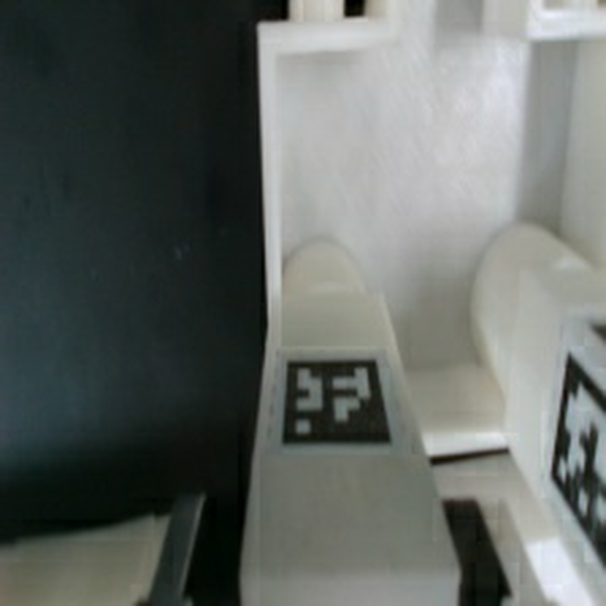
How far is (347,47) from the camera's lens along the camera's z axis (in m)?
0.11

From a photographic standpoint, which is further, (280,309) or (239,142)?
(239,142)

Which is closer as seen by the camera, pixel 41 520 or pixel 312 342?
pixel 312 342

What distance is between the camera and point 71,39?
127 millimetres

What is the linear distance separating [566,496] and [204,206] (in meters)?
0.11

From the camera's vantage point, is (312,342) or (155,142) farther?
(155,142)

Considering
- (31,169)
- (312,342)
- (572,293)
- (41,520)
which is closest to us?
(312,342)

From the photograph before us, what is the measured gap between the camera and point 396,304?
149 mm

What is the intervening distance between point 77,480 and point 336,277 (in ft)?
0.34

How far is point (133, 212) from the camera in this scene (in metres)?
0.14

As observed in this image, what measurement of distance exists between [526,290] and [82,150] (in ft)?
0.44

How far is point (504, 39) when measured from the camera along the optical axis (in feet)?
0.44

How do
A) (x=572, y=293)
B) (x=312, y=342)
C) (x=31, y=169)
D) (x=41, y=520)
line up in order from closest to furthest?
1. (x=312, y=342)
2. (x=572, y=293)
3. (x=31, y=169)
4. (x=41, y=520)

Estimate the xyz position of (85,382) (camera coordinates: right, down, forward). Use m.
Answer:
(-0.077, 0.016, 0.148)

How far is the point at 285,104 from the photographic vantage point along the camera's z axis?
134 mm

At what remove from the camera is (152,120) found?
133 mm

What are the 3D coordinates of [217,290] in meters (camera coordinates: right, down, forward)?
(-0.030, -0.001, 0.145)

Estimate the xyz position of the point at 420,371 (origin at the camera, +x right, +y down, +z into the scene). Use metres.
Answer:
(0.041, 0.015, 0.153)

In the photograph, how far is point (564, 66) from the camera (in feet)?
0.45

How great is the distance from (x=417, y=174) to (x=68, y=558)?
0.468ft

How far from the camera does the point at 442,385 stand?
146 mm

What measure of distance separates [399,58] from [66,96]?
0.10 meters

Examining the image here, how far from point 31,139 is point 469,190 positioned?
5.49 inches
